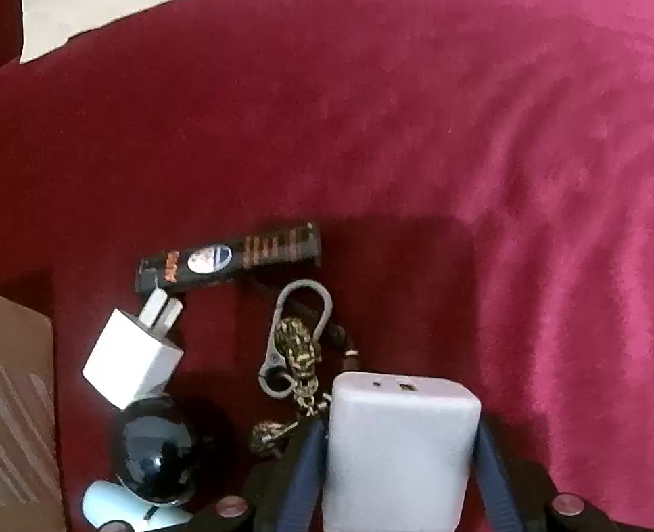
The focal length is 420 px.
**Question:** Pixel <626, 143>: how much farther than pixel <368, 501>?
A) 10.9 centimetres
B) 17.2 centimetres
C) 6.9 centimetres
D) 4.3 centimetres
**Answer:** C

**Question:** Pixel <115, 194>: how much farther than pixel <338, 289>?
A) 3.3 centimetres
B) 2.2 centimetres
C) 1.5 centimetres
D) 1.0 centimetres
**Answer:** A

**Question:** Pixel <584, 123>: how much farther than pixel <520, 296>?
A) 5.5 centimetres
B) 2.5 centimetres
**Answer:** B

